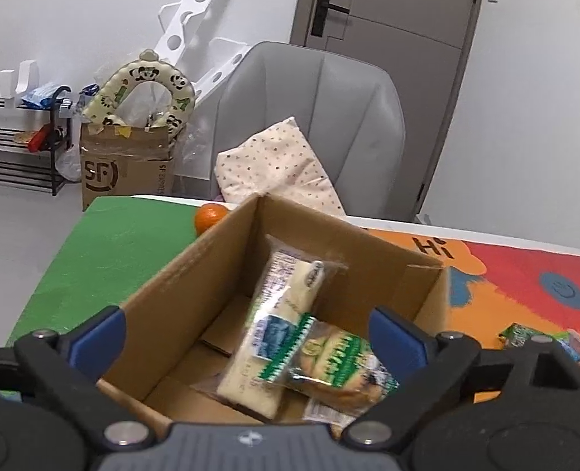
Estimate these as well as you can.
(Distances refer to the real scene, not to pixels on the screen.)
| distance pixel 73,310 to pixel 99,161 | 142.5 cm |
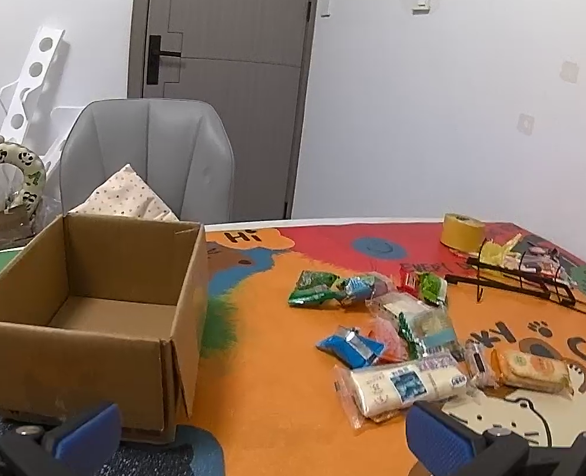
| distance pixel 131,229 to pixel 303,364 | 21.7 cm |
